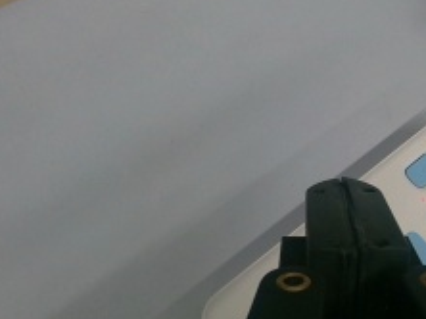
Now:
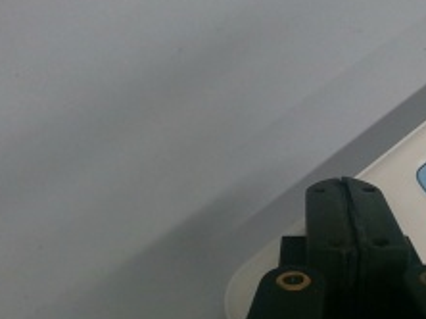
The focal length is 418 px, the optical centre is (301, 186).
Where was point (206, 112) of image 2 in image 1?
[191, 185]
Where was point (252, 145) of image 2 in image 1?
[225, 208]
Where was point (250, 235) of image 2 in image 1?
[223, 275]
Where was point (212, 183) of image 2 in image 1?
[195, 237]
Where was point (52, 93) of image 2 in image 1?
[78, 173]
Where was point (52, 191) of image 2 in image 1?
[76, 245]
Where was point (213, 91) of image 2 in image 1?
[197, 169]
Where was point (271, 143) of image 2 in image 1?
[239, 207]
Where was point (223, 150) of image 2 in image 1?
[204, 213]
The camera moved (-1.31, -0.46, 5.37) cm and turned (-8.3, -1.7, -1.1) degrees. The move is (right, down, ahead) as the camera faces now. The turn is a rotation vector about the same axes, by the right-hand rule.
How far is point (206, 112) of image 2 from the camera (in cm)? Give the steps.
Same point in image 1: (191, 185)
Lens distortion: small
With the camera's turn undone = (191, 185) rotated by (8.3, 1.7, 1.1) degrees = (204, 122)
Shift in y = 122 - 112 = 10 px
Pixels from centre = 122 - 186 = -64 px
Depth = (focal length * move down - pixels from centre * move ahead) / shift = (418 * (-0.46) - (-64) * 5.37) / 10 = (-192.28 - (-343.68)) / 10 = 151.4 / 10 = 15.1 cm
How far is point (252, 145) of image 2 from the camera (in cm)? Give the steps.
Same point in image 1: (225, 208)
Lens distortion: small
With the camera's turn undone = (225, 208) rotated by (8.3, 1.7, 1.1) degrees = (238, 146)
Shift in x = 238 - 252 = -14 px
Pixels from centre = 238 - 301 = -63 px
Depth = (focal length * move right - pixels from centre * move ahead) / shift = (418 * (-1.31) - (-63) * 5.37) / (-14) = (-547.58 - (-338.31)) / (-14) = -209.27 / (-14) = 14.9 cm
